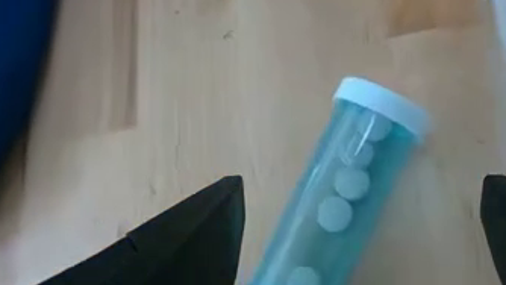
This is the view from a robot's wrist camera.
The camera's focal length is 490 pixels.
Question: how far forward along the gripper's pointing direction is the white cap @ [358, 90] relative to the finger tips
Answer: Approx. 2.2 cm.

